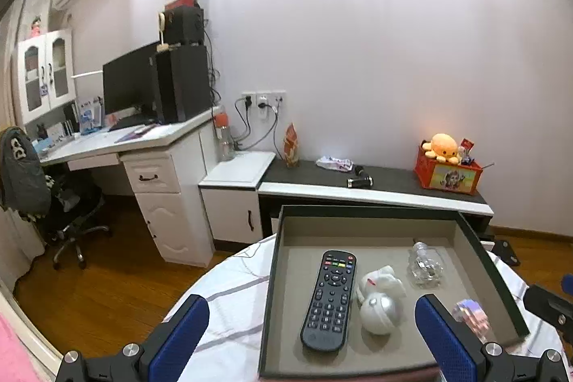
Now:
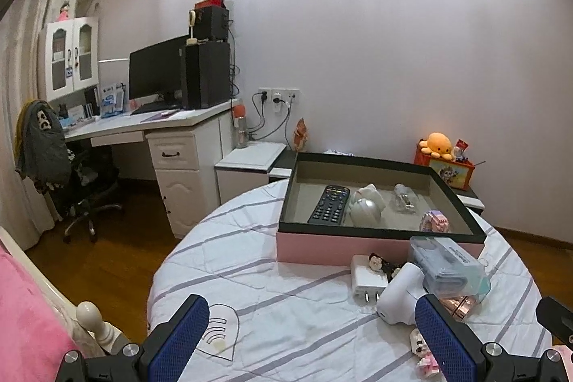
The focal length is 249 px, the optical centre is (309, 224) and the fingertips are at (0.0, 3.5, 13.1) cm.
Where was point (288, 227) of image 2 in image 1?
[275, 376]
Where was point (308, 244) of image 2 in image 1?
out of view
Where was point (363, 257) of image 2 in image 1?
out of view
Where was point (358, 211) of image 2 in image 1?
[371, 318]
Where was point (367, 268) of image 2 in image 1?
out of view
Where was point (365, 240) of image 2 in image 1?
[379, 378]
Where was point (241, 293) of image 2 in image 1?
out of view
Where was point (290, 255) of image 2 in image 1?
out of view
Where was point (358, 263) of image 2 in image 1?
out of view
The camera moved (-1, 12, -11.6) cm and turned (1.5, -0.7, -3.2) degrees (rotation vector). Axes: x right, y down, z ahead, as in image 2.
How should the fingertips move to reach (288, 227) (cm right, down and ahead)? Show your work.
Same point in image 1: (275, 376)
Lens distortion: too large to triangulate
Depth by eye ≈ 28.4 cm
Right of the camera = (x - centre x) · depth / focal length = (288 - 309) · 28.4 / 249 = -2.4 cm
Down from the camera = (y - centre y) · depth / focal length = (227 - 224) · 28.4 / 249 = 0.3 cm
Offset = (right, down, depth) - fingertips = (-2.4, 0.3, 28.4) - (0.0, 3.5, 13.1) = (-2.4, -3.2, 15.3) cm
Is that point where the fingertips would close? no
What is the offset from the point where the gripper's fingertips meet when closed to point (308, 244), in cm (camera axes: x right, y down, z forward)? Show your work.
Same point in image 1: out of view, so can't triangulate
Depth by eye ≈ 29.4 cm
Right of the camera = (x - centre x) · depth / focal length = (308 - 309) · 29.4 / 249 = -0.1 cm
Down from the camera = (y - centre y) · depth / focal length = (244 - 224) · 29.4 / 249 = 2.4 cm
Offset = (right, down, depth) - fingertips = (-0.1, 2.4, 29.4) - (0.0, 3.5, 13.1) = (-0.1, -1.1, 16.3) cm
Is that point where the fingertips would close? no
